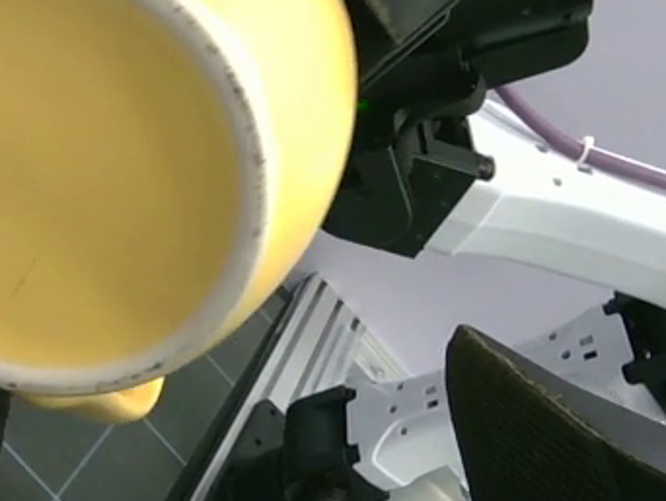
Input: Of the two, the surface at [106, 38] and the surface at [474, 186], which is closest to the camera?
Output: The surface at [106, 38]
Input: Is distance camera to the surface at [147, 108] smaller than 10 cm? (Y/N)
Output: Y
Input: Could you work out the distance between the surface at [147, 108] and the surface at [474, 186]? (in centimetres)
Output: 26.7 cm
